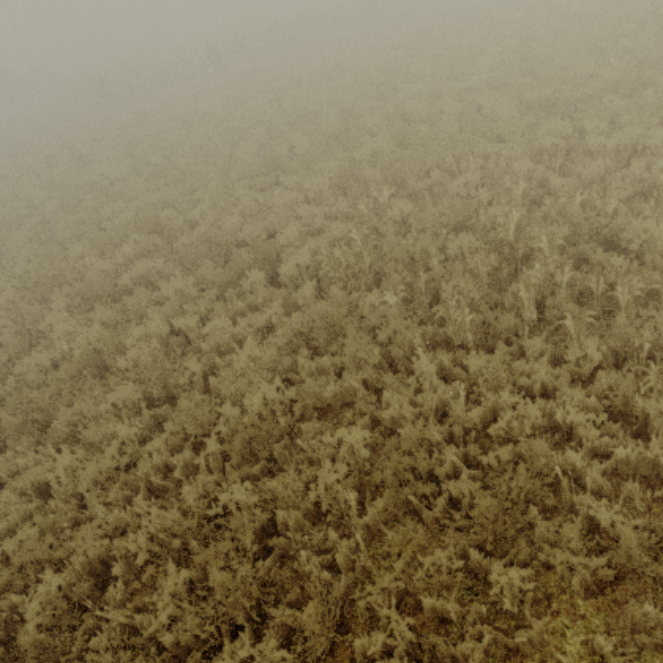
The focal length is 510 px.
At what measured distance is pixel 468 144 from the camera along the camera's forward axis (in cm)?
1097

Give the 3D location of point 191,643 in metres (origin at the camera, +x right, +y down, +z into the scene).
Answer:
(-1.15, 2.63, 4.64)

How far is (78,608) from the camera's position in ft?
18.4

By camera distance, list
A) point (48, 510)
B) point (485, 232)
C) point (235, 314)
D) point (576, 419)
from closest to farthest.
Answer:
point (576, 419)
point (48, 510)
point (485, 232)
point (235, 314)

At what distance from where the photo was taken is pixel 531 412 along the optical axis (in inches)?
191

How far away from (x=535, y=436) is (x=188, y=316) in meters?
5.84

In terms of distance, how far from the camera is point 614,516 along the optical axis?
394cm

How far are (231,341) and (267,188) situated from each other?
21.6ft

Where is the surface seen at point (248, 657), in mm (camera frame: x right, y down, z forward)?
(-593, 2446, 4072)

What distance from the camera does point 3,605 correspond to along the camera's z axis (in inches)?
217

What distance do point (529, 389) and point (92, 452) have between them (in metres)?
5.54

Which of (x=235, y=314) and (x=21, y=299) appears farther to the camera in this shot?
(x=21, y=299)

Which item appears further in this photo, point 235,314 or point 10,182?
point 10,182

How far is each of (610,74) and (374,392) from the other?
10441 mm

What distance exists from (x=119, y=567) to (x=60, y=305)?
21.0 feet

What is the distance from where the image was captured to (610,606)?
3863 millimetres

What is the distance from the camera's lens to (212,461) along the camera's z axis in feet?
20.0

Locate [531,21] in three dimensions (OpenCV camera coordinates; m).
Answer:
(7.75, -12.02, 18.09)

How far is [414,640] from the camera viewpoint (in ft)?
12.5

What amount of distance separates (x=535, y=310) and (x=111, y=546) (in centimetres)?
546

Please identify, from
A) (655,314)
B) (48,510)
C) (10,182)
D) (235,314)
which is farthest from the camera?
(10,182)

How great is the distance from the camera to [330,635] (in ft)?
13.9

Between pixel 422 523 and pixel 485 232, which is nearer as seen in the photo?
pixel 422 523
